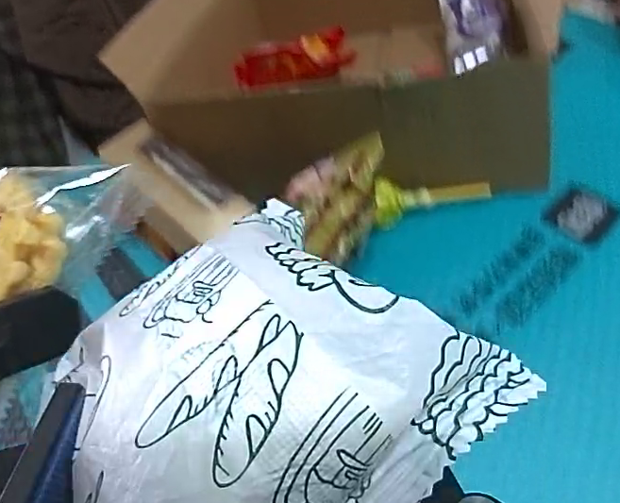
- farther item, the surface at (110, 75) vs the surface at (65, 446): the surface at (110, 75)
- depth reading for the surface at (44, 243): 13.7 centimetres
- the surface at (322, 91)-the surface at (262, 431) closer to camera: the surface at (262, 431)
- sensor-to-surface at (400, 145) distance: 30.9 centimetres
